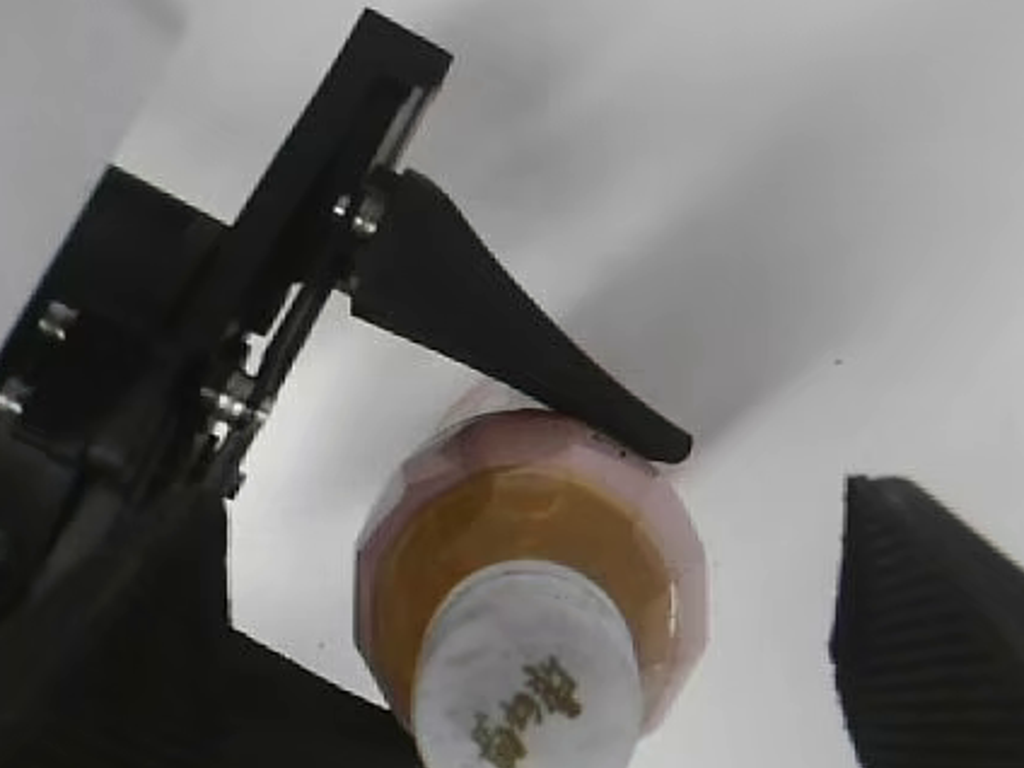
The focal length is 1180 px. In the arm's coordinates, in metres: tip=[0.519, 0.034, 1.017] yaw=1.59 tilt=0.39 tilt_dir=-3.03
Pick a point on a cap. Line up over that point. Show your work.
Cap: at (522, 701)
Spot straight below the gripper: (550, 458)
Gap right in the picture ≈ -0.003 m
Gap up in the picture ≈ -0.023 m
Picture right, in the arm's axes = (cos(yaw), sin(yaw)) = (cos(1.59), sin(1.59)) = (-0.019, 1.000)
Picture up, in the arm's axes = (-sin(yaw), cos(yaw)) = (-1.000, -0.019)
Move = gap right × picture right + gap up × picture up = -0.003 × (-0.019, 1.000) + (-0.023) × (-1.000, -0.019) = (0.023, -0.003) m
New position = tip + move = (0.519, 0.034) + (0.023, -0.003) = (0.542, 0.031) m
Length of the move = √(0.023² + (-0.003)²) = 0.023 m
Lined up before moving (within 0.02 m)? 0.023 ≥ 0.02, so no
